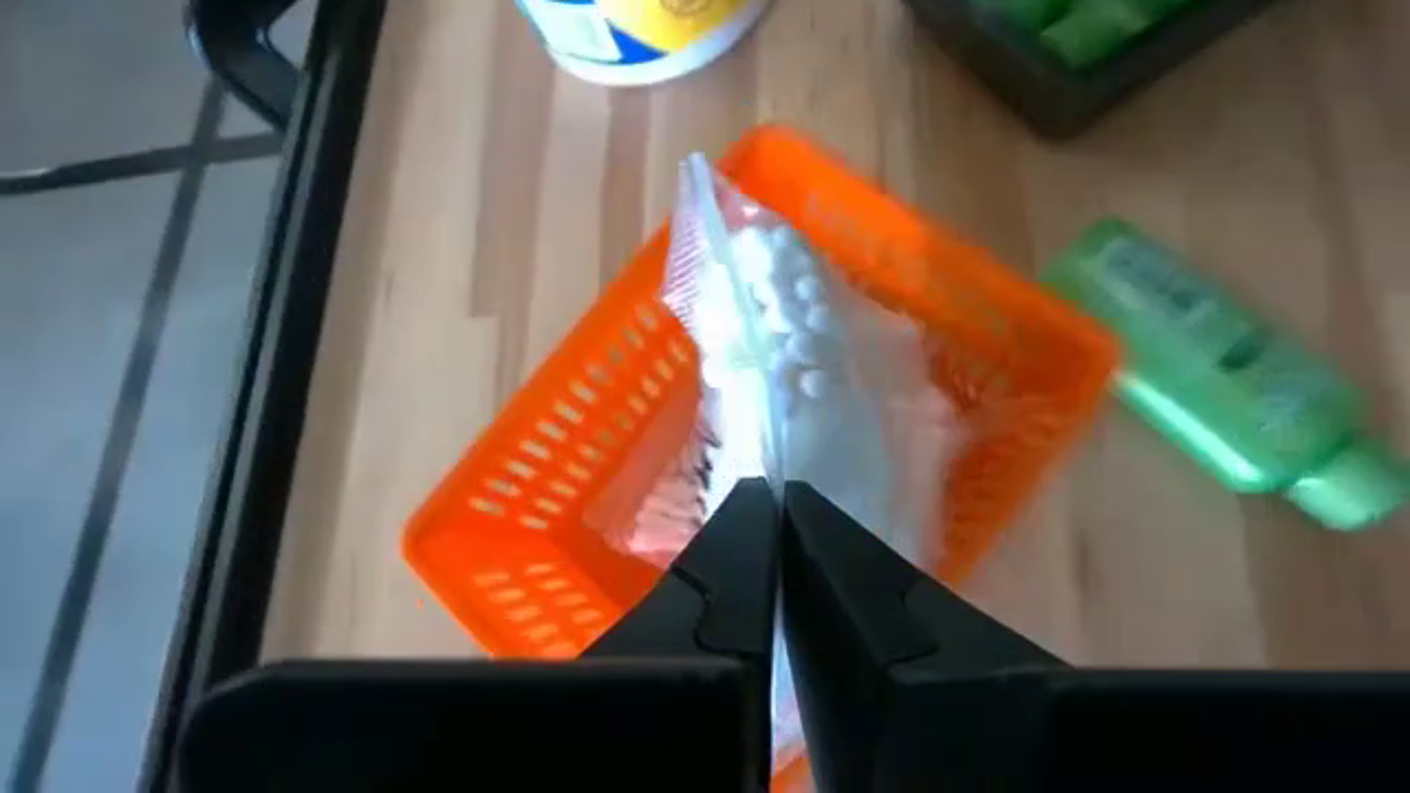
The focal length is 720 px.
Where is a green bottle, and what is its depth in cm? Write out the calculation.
Position in the image: (1221, 382)
Edges: (1180, 446), (1268, 327)
Span in pixels = √((1268 − 1180)² + (446 − 327)²) = 148 px
True span ≈ 3.6 cm
Distance from the camera = focal length × true span / span in pixels = 720 × 3.6 / 148 = 17.5 cm
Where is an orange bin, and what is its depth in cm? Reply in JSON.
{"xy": [516, 562], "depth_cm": 21.0}
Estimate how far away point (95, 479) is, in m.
1.473
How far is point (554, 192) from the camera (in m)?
0.284
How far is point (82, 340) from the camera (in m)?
1.609
